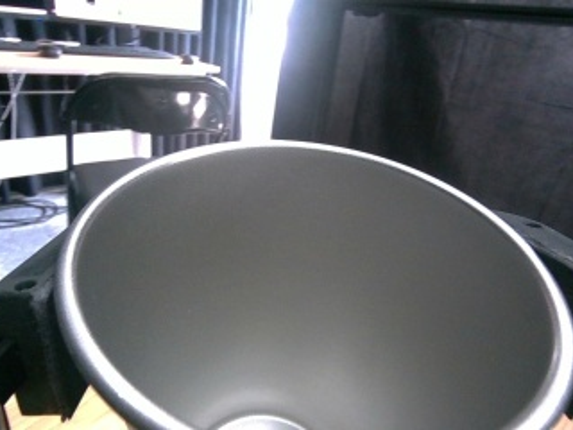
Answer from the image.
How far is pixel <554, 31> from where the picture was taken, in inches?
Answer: 42.7
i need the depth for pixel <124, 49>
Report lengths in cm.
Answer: 151.9
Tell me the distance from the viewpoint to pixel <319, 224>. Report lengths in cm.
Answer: 11.6
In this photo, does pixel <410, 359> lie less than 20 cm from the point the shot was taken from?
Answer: yes
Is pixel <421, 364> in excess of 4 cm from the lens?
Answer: yes
